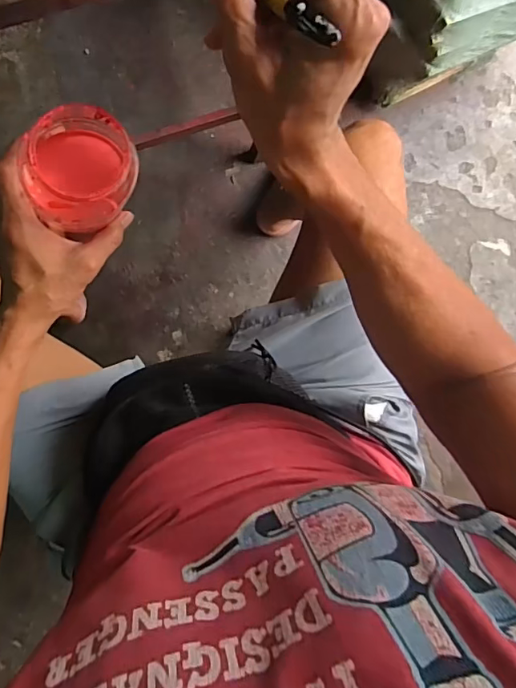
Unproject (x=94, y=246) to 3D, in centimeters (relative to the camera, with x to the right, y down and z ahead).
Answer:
(-13.3, -8.2, 35.7)

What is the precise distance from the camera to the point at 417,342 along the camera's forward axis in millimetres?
372

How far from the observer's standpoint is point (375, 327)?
398 mm

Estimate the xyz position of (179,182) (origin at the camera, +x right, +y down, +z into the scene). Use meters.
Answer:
(-0.196, -0.403, 1.080)

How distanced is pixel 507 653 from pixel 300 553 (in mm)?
93

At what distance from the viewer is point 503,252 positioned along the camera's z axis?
1.251m

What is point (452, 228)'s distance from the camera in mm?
1232

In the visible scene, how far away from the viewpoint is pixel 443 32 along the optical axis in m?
0.925

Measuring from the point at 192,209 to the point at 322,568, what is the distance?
954mm

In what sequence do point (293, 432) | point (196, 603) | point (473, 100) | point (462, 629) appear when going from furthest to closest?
point (473, 100), point (293, 432), point (196, 603), point (462, 629)

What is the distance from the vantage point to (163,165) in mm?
1061

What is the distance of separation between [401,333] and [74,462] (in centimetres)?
36.2

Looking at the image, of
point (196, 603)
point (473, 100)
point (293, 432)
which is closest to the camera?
point (196, 603)

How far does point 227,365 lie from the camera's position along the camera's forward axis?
520 mm

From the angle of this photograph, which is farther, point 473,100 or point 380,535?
point 473,100

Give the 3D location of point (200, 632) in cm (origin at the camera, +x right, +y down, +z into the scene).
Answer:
(-3.4, 13.0, 26.5)

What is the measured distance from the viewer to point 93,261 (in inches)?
13.95

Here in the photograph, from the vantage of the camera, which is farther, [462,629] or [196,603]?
[196,603]

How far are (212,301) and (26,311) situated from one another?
78.8 cm

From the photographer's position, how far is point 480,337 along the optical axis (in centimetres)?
37.3

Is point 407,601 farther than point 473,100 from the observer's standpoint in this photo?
No

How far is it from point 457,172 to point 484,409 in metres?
1.048

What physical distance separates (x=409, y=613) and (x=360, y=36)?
254mm
